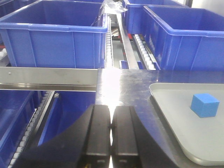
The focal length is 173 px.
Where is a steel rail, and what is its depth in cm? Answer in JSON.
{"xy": [45, 78], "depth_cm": 62.1}
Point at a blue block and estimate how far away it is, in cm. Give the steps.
Location: (205, 105)
Opposite edges: (201, 117), (207, 93)
Size in pixels = √((207 - 201)² + (117 - 93)²) = 25 px
Actual size ≈ 5.3 cm
Distance from the camera = focal length · actual size / size in pixels = 173 · 5.3 / 25 = 36.7 cm
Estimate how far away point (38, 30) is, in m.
0.515
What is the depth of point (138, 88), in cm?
46.6
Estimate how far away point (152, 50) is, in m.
0.773
